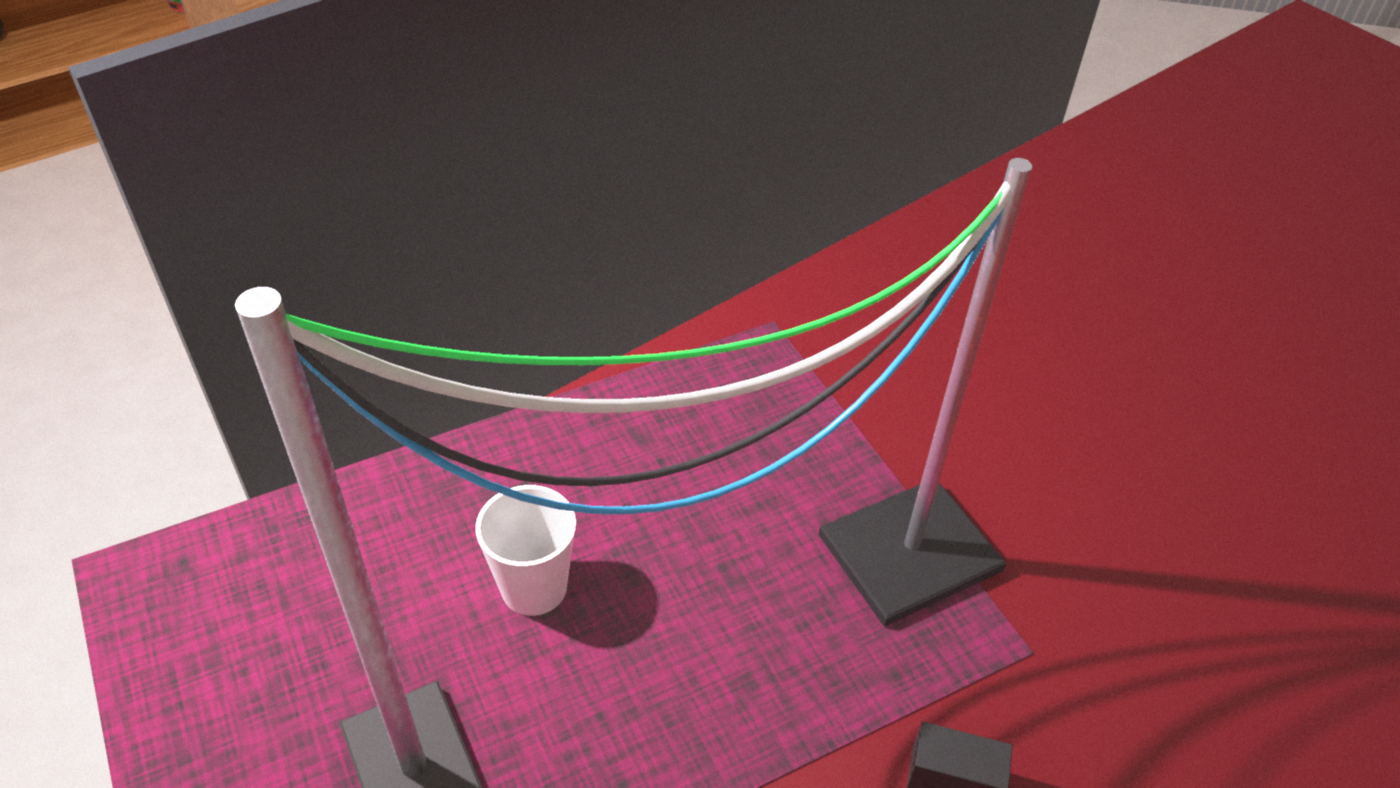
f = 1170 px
Q: which one is more distant pixel (416, 315) or the cup at (527, 542)
A: Pixel (416, 315).
Q: which one is more distant pixel (623, 106) or pixel (912, 438)
A: Pixel (623, 106).
Q: which one is more distant pixel (935, 554) or pixel (853, 295)
A: Pixel (853, 295).
Q: If I'm looking through this camera, how far away is pixel (1023, 663)?
A: ~90.1 cm.
Q: From where this photo was taken, how far away is pixel (857, 564)?
A: ~93.8 cm.
